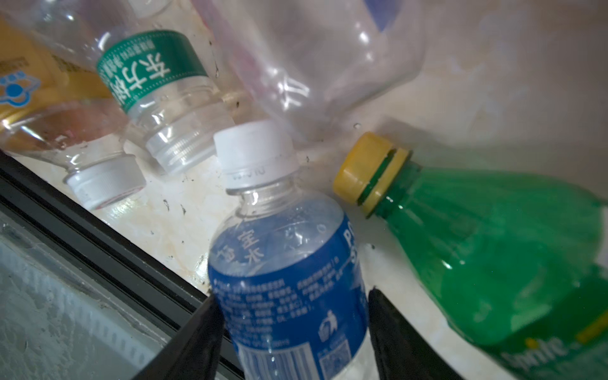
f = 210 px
To slide the green bottle at (501,236) toward the yellow cap at (366,157), which way should I push it, left or right, from the camera's view? Answer: Left
With pixel x increasing to the right, is the green bottle at (501,236)'s x-coordinate minus the image centre's x negative or positive? Answer: Positive
